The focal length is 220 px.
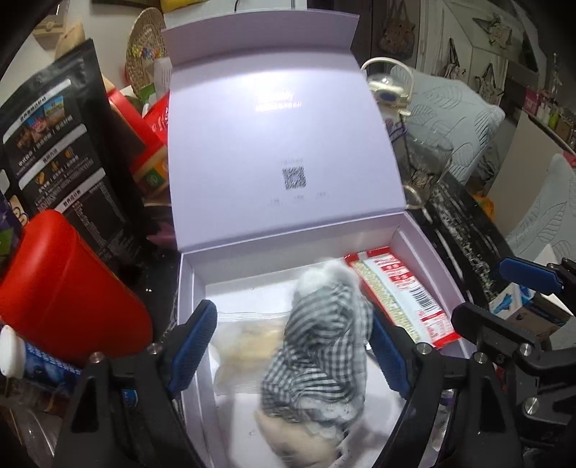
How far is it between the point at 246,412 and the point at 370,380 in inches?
4.24

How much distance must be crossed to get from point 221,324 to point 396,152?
0.286 m

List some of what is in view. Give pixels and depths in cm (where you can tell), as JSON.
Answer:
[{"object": "open lilac box", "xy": [424, 252], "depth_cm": 18.1}, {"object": "red container", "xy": [72, 295]}, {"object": "black printed pouch", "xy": [61, 144]}]

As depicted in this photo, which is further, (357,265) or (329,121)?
(357,265)

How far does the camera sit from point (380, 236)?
22.2 centimetres

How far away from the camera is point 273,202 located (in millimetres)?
184

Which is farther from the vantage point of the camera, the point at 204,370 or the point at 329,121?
the point at 329,121

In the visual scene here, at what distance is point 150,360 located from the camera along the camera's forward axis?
0.061 m

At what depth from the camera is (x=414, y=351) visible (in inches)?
2.65

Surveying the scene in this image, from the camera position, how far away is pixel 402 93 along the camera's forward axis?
0.847 feet

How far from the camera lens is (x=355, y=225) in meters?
0.199

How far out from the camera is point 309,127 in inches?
7.38

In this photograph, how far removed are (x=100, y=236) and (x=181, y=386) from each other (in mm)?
184

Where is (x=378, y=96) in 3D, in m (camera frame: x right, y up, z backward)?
(0.142, 0.227, -0.265)

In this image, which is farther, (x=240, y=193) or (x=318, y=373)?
(x=240, y=193)

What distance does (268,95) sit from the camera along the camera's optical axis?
18.3 centimetres

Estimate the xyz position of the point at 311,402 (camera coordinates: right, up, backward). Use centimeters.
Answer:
(1.3, -8.4, -9.3)

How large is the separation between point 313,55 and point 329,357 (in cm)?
29.0
